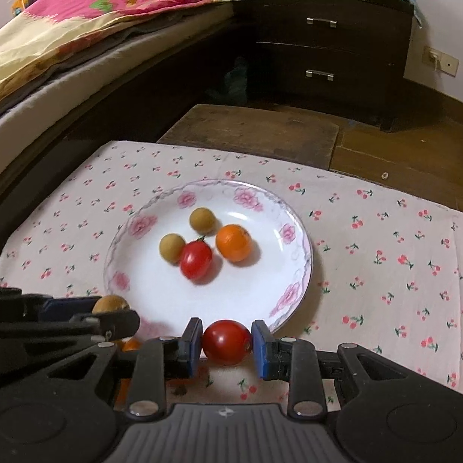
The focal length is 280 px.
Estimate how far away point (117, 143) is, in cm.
43.6
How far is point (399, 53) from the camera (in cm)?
55.9
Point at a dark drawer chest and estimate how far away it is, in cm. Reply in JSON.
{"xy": [332, 49], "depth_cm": 66.3}
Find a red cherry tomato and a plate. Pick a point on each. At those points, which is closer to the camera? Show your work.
Red cherry tomato: pixel (227, 341), depth ≈ 13.2 cm
Plate: pixel (133, 293), depth ≈ 25.1 cm
Depths: 13.2 < 25.1
Closer to the camera: red cherry tomato
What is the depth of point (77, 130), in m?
0.389
